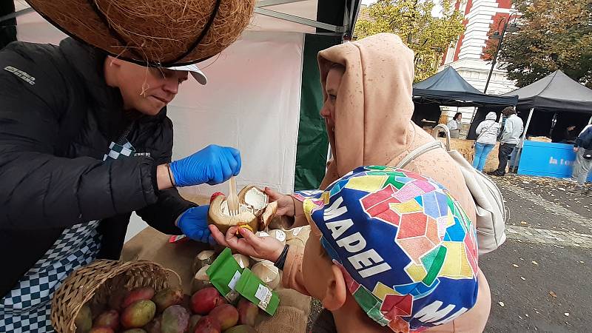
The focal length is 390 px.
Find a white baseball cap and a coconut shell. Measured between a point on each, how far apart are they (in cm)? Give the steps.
White baseball cap: pixel (193, 72), depth ≈ 91.2 cm
Coconut shell: pixel (229, 220), depth ≈ 102.6 cm
Offset in the image plane ≈ 36.7 cm
Depth offset = 102.6 − 91.2 = 11.4 cm
Straight-line distance = √(offset in the image plane² + depth offset²) = √(36.7² + 11.4²) = 38.4 cm
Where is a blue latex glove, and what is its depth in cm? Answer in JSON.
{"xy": [207, 166], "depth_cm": 83.1}
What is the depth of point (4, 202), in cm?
63.0
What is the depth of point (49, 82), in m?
0.74
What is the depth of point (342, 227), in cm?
61.8
